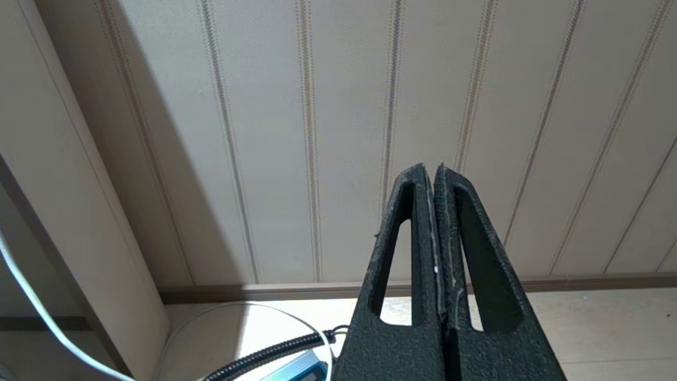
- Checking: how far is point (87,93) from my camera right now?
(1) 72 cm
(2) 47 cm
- (1) 72 cm
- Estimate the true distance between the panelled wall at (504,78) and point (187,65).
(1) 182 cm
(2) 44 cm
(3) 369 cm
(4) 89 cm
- (2) 44 cm
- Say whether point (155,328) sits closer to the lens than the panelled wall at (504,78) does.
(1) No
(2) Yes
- (1) No
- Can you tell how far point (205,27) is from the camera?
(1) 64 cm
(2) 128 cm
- (1) 64 cm
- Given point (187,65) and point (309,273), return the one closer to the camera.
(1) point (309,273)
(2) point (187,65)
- (2) point (187,65)
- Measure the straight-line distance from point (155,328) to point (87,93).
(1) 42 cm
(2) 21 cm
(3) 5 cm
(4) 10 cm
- (1) 42 cm
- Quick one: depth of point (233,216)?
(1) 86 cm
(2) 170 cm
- (1) 86 cm
